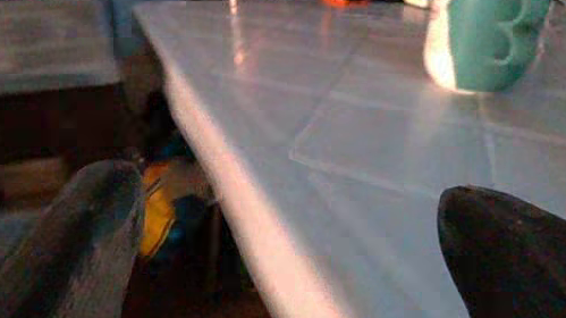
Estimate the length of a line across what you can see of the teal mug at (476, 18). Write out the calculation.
Actual size: about 7.1 cm
Opposite edges: (432, 7), (539, 34)
Size in the image = sqrt((539 - 432)^2 + (34 - 7)^2) = 110 px
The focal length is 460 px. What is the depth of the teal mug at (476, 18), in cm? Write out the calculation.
Depth = focal length * actual size / size in the image = 460 * 7.1 / 110 = 29.7 cm
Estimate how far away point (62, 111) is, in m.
0.384
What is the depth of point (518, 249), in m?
0.073
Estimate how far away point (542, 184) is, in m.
0.223
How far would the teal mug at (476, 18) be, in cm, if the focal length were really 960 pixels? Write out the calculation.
Depth = focal length * actual size / size in the image = 960 * 7.1 / 110 = 62.0 cm
